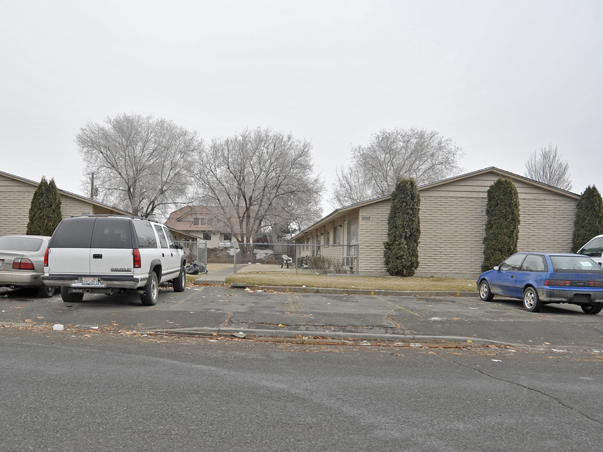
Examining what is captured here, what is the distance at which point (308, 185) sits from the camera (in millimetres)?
42803

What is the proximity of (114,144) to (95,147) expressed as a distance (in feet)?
5.52

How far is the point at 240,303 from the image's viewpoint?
10.7 m

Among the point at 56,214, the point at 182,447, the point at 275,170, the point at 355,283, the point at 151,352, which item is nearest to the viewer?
the point at 182,447

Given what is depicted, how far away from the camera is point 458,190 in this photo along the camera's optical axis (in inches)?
813

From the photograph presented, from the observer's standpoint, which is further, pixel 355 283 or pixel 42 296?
pixel 355 283

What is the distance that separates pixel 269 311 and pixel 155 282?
2.61 meters

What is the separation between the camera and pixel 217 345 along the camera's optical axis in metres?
7.00

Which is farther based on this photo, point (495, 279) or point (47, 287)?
point (495, 279)

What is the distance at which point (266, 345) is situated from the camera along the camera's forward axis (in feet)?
23.6

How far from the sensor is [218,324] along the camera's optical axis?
8.34 m

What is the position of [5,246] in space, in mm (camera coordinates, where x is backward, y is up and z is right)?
(-10467, -481, -6968)

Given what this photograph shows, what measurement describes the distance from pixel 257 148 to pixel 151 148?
9.47m

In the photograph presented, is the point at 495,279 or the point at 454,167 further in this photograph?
the point at 454,167

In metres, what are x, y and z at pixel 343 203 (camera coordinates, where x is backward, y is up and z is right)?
(-51.25, 2.39, 4.27)

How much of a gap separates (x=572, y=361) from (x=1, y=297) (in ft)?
36.4

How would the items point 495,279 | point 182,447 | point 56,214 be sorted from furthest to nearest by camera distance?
point 56,214 > point 495,279 > point 182,447

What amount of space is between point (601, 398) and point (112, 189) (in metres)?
41.2

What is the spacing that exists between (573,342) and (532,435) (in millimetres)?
5309

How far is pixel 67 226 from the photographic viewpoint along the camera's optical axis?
9269mm

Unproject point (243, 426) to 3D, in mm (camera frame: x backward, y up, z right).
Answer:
(-3686, -1560, -463)

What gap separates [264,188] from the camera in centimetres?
4247

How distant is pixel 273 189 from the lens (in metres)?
42.7
